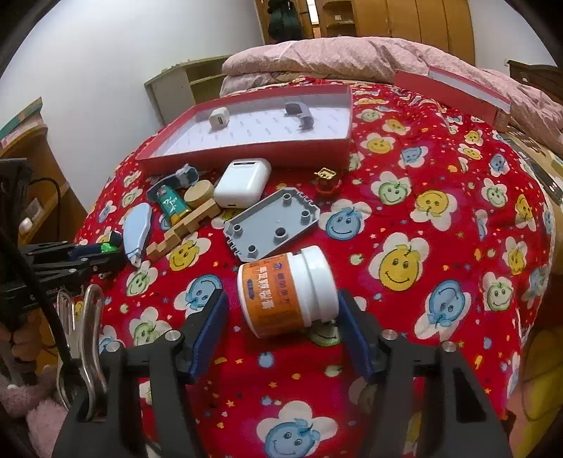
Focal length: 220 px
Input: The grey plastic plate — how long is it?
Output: around 0.069 m
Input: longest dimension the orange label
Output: About 0.038 m, I think.
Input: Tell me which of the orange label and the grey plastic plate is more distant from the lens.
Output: I think the grey plastic plate.
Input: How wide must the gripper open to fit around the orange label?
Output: Just about 0.023 m.
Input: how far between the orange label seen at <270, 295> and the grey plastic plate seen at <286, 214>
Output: Looks like 0.083 m.
